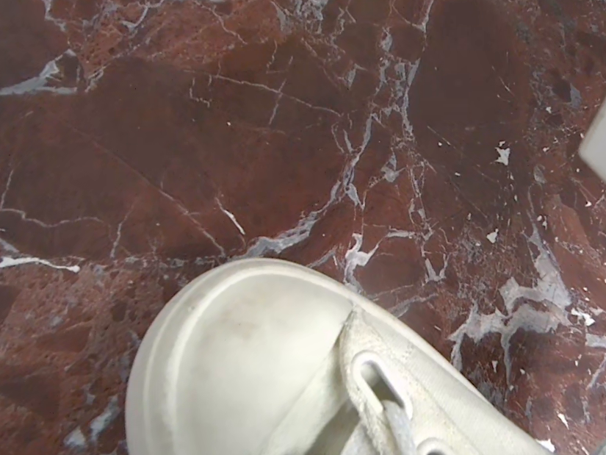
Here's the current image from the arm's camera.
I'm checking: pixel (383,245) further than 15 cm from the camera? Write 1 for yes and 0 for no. 1
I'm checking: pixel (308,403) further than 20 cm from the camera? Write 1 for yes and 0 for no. 0
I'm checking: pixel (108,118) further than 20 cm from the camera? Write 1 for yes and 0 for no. 1
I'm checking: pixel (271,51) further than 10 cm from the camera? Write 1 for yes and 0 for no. 1
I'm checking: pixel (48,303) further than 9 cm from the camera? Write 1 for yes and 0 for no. 1
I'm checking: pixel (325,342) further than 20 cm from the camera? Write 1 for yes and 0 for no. 0
